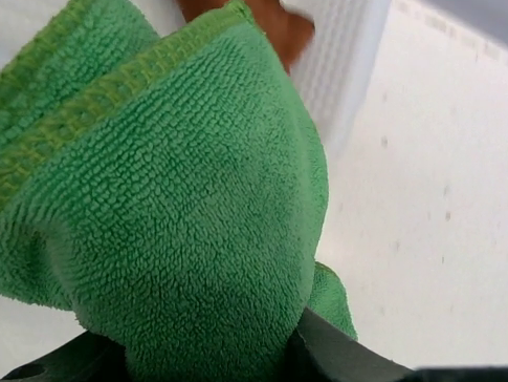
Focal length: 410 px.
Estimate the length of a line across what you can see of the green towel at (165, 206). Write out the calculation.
True size ≈ 7.6 cm
Edges: (78, 320), (278, 61)
Size in pixels = √((278 - 78)² + (320 - 61)²) = 327 px
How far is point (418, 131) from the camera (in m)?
0.41
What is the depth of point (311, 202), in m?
0.11
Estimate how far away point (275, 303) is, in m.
0.09
